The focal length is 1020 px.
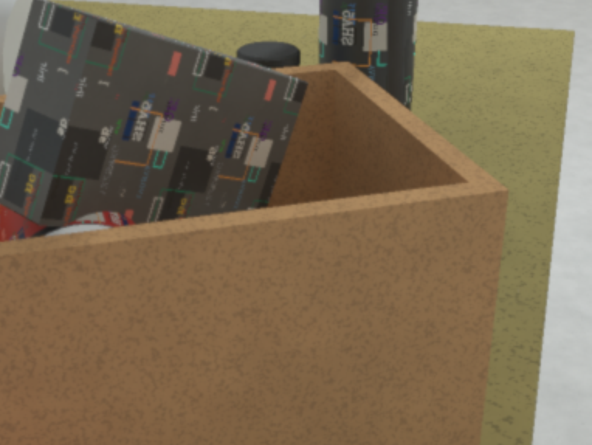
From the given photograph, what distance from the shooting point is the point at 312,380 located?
458 millimetres

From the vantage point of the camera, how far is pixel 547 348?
1.781 m

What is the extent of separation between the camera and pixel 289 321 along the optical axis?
0.441 metres

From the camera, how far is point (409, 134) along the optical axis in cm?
51.1

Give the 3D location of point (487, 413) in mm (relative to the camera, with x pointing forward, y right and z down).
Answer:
(586, 109, 109)

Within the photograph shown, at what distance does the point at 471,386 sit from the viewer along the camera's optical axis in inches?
19.24

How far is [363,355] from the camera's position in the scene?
0.461 meters

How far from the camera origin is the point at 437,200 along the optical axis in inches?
17.27

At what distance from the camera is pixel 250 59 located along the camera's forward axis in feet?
2.845

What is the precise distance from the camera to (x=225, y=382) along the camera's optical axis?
1.458 feet
